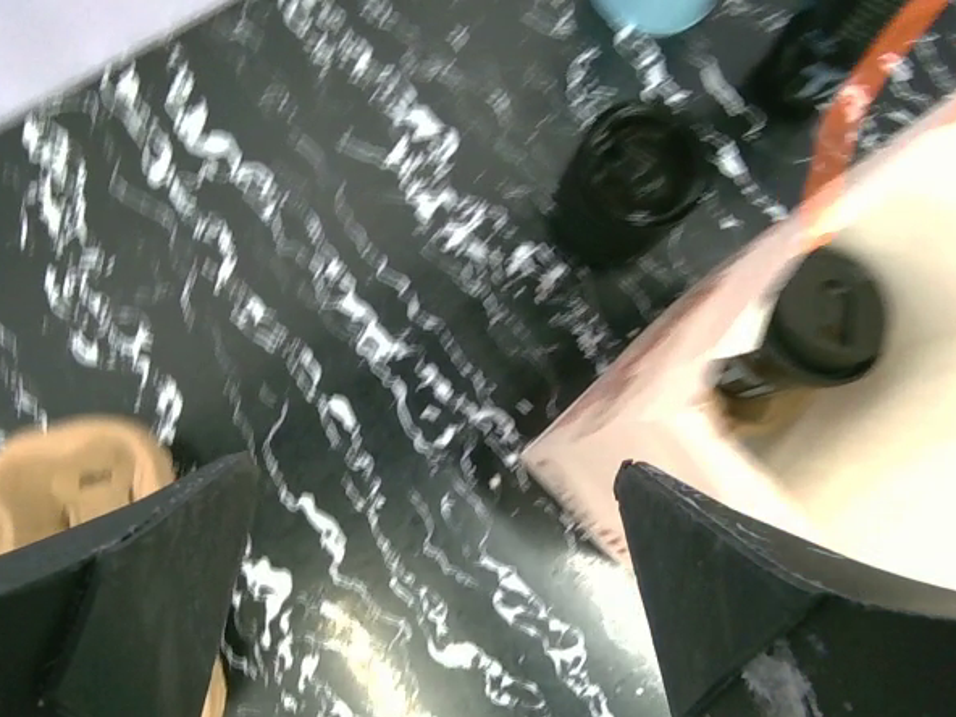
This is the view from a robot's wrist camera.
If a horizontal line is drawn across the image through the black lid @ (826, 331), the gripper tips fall below it.
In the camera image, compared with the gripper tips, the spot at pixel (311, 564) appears lower.
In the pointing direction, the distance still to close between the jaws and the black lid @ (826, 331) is 0.174 m.
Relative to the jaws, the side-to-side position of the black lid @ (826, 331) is 0.215 m to the right.
